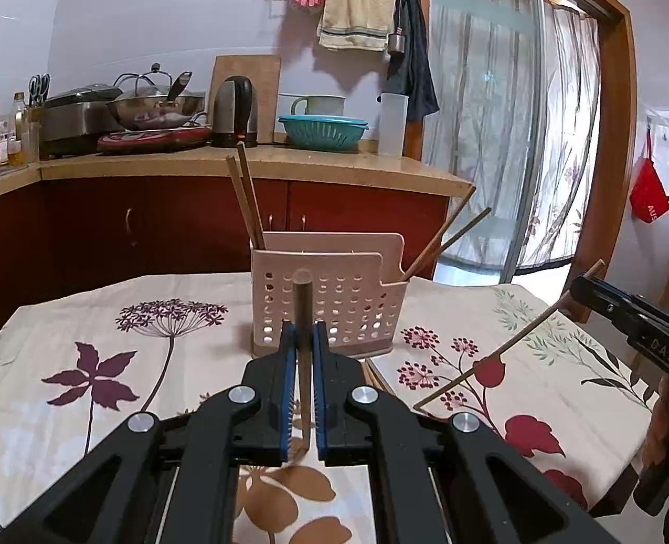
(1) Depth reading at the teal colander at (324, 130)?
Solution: About 89.8 cm from the camera.
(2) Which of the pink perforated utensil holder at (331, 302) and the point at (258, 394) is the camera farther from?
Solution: I'd go with the pink perforated utensil holder at (331, 302).
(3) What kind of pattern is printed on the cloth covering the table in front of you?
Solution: It has a print of plants, with flowers and leaves in shades such as dark red, purple, brown and green.
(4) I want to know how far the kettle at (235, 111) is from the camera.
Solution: About 83.7 cm from the camera.
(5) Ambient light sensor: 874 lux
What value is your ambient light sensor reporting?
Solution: The ambient light sensor is reporting 874 lux.
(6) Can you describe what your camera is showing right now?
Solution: Your gripper is holding a wooden stick upright in front of a pinkish perforated holder on a table, while another gripper at the right holds a similar stick, with a kitchen counter and cookware behind.
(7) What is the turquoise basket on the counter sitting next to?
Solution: It is next to a clear, whitish upright container on its right.
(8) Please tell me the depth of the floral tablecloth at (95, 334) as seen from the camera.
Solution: Its depth is about 35.2 cm.
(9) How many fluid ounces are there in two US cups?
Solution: Two US cups contain 16 US fluid ounces.
